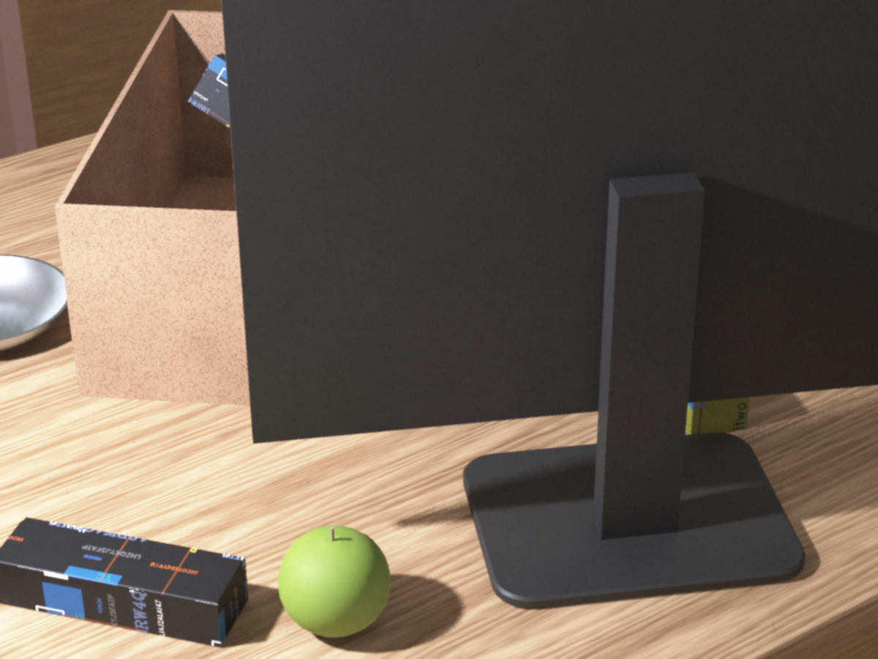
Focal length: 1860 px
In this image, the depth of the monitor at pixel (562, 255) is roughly 120 centimetres.
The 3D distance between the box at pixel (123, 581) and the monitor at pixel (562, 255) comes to 36 centimetres.
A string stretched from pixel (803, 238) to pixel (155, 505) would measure 50 centimetres.
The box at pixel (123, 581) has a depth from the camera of 122 centimetres.
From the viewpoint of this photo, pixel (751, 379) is 128 centimetres away.
